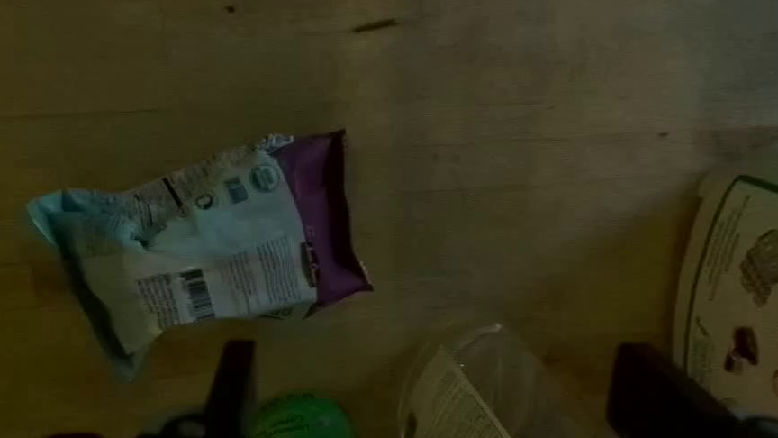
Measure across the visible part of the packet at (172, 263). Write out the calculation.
Actual size ≈ 12.8 cm
Endpoints: (73, 289), (349, 217)
Size in the image = √((349 − 73)² + (289 − 217)²) = 285 px
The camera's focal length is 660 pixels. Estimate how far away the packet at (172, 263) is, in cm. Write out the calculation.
Distance from the camera = focal length × actual size ÷ size in the image = 660 × 12.8 ÷ 285 = 29.6 cm
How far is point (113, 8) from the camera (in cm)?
28.8
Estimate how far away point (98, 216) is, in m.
0.28
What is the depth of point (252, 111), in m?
0.31
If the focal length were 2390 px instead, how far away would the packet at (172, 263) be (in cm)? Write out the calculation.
Distance from the camera = focal length × actual size ÷ size in the image = 2390 × 12.8 ÷ 285 = 107.3 cm
